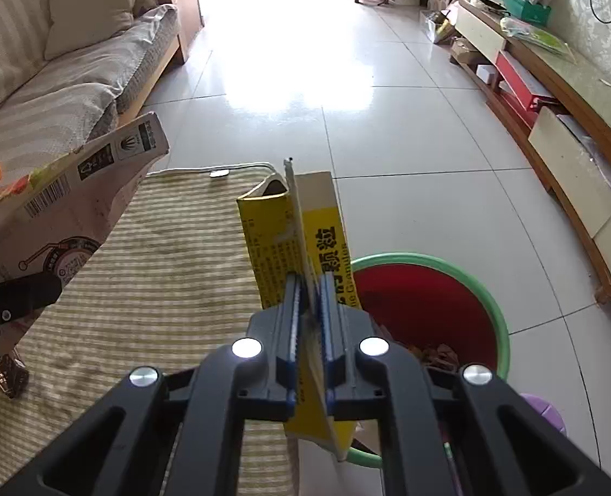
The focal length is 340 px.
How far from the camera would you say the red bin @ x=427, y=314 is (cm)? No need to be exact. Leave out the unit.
44
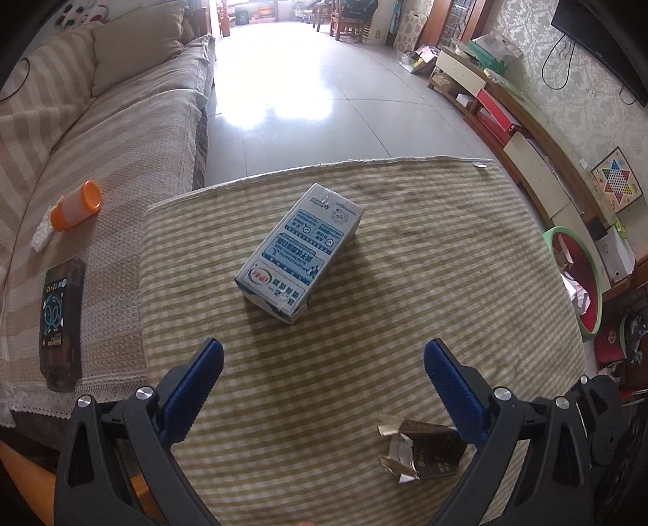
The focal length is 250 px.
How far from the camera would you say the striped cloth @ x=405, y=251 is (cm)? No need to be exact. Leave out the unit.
24
